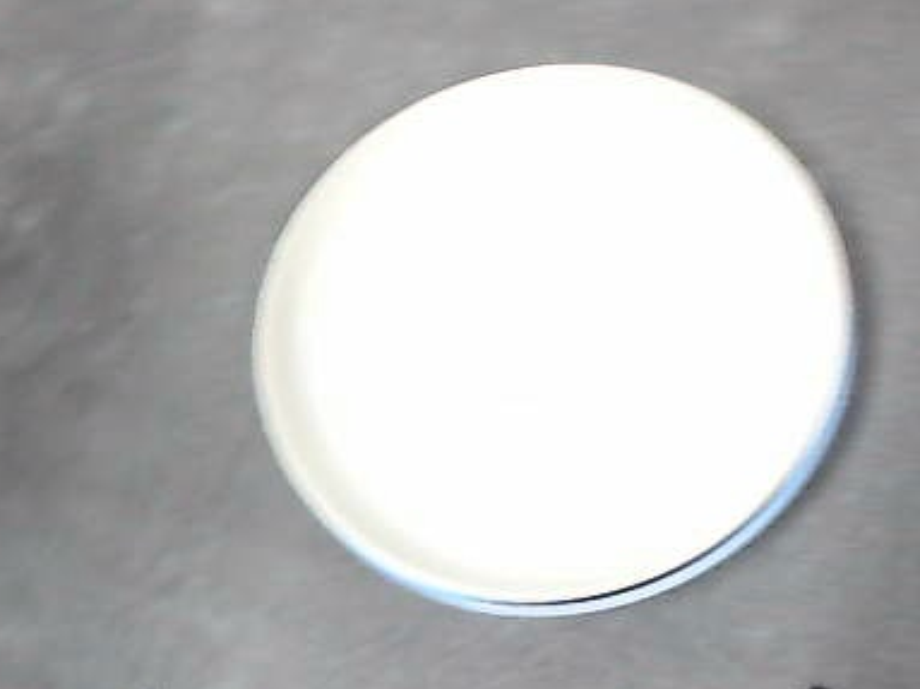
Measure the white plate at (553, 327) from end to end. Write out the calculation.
Physical span ≈ 21.7 cm
Edges: (255, 339), (851, 339)
Span in pixels = 851 − 255 = 596 px
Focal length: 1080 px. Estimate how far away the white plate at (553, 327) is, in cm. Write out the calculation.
Distance = focal length × physical span ÷ span in pixels = 1080 × 21.7 ÷ 596 = 39.3 cm
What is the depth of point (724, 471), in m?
0.366
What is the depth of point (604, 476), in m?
0.380
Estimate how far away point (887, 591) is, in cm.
34.8
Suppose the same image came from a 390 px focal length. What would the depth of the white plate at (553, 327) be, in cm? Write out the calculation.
Distance = focal length × physical span ÷ span in pixels = 390 × 21.7 ÷ 596 = 14.2 cm
